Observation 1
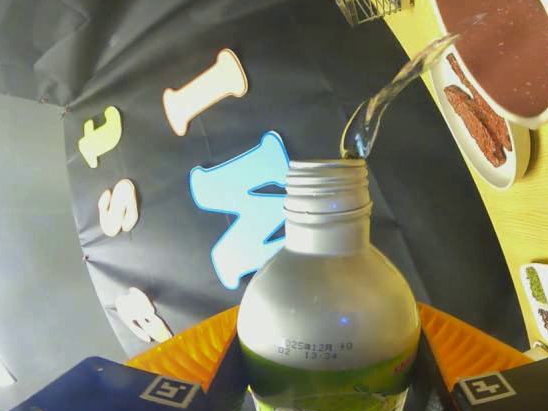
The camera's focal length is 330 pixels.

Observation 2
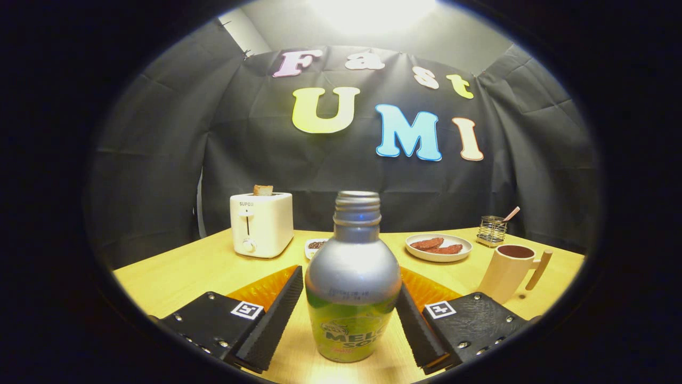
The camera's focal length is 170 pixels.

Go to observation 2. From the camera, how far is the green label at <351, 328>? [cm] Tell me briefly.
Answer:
8.1 cm or so.
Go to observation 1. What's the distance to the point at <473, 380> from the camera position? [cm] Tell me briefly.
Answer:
6.3 cm or so.
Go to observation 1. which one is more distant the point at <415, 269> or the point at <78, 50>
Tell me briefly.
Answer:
The more distant is the point at <78, 50>.
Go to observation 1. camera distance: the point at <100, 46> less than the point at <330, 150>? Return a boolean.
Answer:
False
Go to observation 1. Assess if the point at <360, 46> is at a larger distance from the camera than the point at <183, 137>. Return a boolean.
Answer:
False
